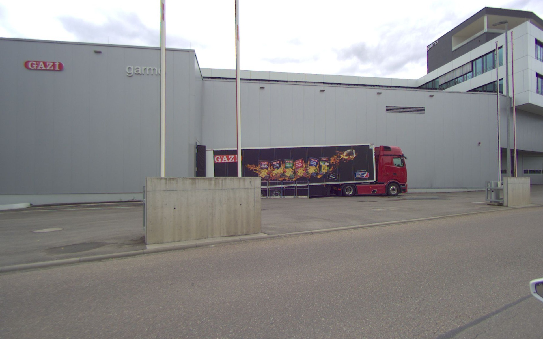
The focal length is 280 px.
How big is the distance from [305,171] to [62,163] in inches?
622

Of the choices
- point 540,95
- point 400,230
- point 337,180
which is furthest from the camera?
point 540,95

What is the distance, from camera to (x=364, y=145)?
71.2 ft

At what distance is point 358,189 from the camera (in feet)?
70.9

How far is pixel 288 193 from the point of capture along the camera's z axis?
1932 centimetres

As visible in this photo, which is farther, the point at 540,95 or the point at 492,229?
the point at 540,95

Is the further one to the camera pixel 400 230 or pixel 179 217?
pixel 400 230

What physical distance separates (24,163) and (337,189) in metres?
20.6

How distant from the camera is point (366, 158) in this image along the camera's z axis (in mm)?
21748

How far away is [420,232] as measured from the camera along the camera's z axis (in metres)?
7.26

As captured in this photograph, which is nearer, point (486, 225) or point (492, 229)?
point (492, 229)

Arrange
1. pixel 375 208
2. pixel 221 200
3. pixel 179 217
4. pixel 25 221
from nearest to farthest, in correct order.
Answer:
1. pixel 179 217
2. pixel 221 200
3. pixel 25 221
4. pixel 375 208

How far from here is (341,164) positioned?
21.3 m

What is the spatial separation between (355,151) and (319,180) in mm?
3629

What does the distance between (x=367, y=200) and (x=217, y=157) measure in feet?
34.4

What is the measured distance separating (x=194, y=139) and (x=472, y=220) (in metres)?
16.0

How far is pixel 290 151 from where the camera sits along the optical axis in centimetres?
2067

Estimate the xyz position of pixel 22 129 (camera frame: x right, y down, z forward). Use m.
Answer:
(-15.06, -2.42, 16.70)

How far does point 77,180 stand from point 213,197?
15027 millimetres

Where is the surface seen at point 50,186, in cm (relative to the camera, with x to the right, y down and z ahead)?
(-1356, 87, 1692)

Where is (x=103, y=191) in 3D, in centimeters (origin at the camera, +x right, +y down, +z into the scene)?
(-1061, 118, 1737)

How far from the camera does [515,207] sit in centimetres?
1273

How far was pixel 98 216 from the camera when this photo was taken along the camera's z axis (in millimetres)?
9779
